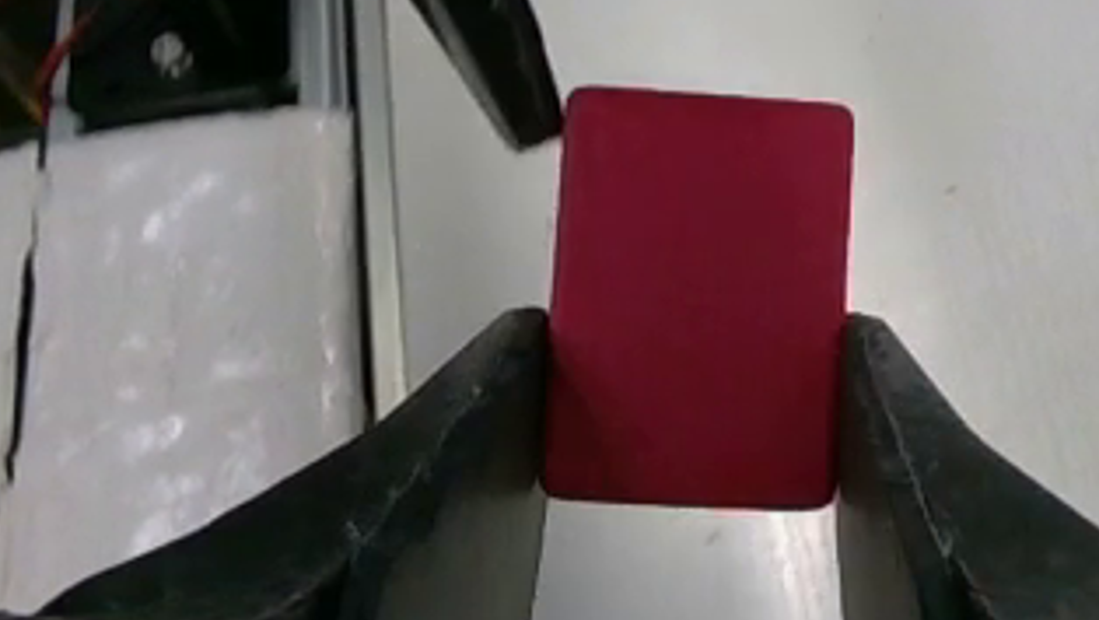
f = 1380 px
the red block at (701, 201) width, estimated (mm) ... 30
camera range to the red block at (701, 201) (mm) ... 142
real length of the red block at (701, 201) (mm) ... 42
